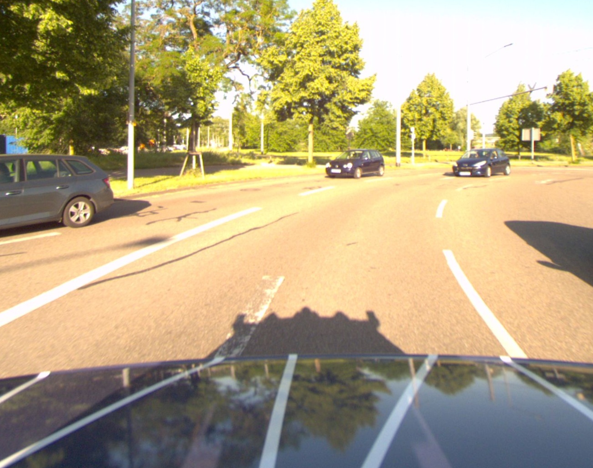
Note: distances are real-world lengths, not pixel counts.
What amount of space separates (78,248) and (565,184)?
1772 cm

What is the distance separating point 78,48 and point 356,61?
58.0 ft

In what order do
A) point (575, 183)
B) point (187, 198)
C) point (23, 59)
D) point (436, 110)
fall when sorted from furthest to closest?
point (436, 110)
point (575, 183)
point (187, 198)
point (23, 59)

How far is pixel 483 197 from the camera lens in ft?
42.1

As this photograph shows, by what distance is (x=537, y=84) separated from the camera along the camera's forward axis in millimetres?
28249

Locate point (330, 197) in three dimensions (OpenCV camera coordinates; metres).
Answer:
(1.10, -1.19, 13.29)

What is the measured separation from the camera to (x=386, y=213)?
1029cm

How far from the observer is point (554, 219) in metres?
9.13

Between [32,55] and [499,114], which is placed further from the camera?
[499,114]

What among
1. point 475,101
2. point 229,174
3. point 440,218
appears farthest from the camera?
point 475,101

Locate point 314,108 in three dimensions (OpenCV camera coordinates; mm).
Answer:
(1094, -7604, 24255)

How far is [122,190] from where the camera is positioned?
1445cm

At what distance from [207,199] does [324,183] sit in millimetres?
6571

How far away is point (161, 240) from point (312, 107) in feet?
60.9

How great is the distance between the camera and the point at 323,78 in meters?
25.9

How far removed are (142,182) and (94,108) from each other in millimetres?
7861

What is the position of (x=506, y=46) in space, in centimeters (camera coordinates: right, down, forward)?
(1739, -1533, 3190)

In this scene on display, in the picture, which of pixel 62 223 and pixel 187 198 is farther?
pixel 187 198

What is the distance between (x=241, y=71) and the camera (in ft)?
94.5

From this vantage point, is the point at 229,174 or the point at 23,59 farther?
the point at 229,174

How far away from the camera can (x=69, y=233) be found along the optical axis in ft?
25.9

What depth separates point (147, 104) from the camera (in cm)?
3163

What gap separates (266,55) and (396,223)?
18.8 meters
